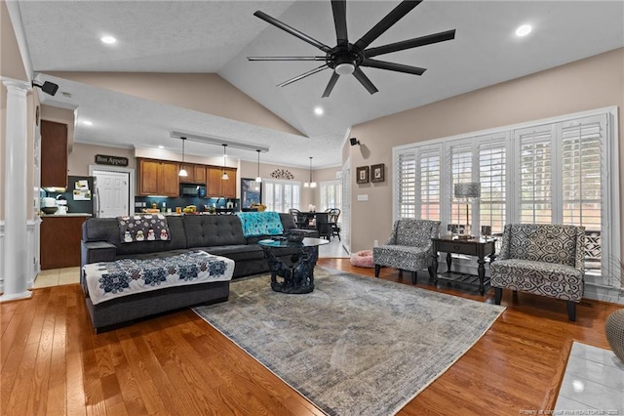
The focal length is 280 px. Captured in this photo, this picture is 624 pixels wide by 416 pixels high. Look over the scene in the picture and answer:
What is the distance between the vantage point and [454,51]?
3551mm

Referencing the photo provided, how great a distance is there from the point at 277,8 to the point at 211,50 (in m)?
1.29

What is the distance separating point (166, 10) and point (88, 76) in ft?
6.53

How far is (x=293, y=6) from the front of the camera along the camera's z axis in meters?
3.41

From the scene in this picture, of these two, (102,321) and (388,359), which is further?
(102,321)

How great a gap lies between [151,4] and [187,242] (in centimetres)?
286

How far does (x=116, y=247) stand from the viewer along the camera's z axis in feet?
11.2

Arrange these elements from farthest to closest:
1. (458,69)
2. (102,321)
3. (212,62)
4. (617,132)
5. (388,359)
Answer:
(212,62)
(458,69)
(617,132)
(102,321)
(388,359)

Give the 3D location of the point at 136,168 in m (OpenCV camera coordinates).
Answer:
(-4.72, -1.06, 7.63)

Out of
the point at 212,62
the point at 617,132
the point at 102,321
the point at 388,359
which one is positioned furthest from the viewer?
the point at 212,62

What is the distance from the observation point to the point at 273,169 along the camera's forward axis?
1043cm

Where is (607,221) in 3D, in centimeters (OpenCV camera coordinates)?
(321, 14, 307)

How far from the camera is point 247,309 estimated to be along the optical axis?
2.90 m

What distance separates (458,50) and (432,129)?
4.11ft

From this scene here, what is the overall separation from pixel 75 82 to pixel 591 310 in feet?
22.4

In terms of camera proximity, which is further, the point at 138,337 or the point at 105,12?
the point at 105,12

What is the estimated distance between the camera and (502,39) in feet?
10.6

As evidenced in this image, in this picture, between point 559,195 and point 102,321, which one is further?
point 559,195

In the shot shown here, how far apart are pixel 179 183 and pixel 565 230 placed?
8417mm

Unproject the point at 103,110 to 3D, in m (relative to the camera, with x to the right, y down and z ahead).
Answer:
(-3.66, -1.70, 4.97)

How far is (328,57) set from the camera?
255 centimetres

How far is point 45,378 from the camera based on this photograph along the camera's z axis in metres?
1.75

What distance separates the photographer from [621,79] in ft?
9.91
